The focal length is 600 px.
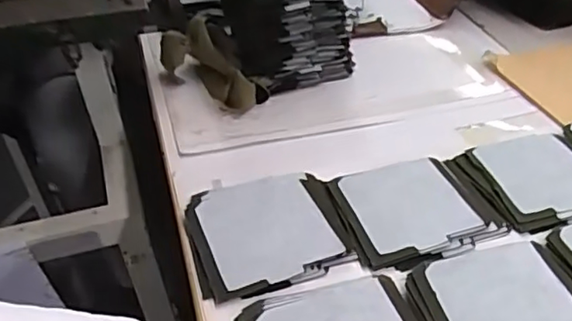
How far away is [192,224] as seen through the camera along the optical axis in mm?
577

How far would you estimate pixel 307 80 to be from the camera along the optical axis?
0.805 m

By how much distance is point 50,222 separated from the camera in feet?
2.553

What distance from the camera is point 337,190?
61.1 centimetres

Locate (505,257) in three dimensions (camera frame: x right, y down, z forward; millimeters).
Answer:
(194, 85, 502)

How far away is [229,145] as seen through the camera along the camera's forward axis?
2.276ft

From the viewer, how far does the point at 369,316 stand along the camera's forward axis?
0.458 meters

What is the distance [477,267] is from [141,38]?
1.706ft

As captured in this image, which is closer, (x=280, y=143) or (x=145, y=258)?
(x=280, y=143)

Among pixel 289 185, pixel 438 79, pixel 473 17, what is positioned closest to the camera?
pixel 289 185

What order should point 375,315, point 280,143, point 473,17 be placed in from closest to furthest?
point 375,315 < point 280,143 < point 473,17

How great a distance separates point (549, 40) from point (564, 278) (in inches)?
21.57

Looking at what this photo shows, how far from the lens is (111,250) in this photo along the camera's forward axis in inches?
31.60

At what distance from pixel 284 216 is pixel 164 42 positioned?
1.167ft

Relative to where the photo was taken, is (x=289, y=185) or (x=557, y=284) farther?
(x=289, y=185)

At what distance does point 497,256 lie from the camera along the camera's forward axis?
0.504 meters

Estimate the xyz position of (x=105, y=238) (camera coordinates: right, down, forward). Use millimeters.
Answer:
(-222, 100, 790)

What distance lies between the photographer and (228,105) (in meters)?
0.782

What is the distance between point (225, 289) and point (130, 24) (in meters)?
0.391

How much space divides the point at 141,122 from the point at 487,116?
130.0cm

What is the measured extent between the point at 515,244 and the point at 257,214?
0.244 m

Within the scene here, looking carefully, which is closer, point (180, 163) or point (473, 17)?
point (180, 163)

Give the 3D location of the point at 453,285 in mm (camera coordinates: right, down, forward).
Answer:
(139, 104, 477)
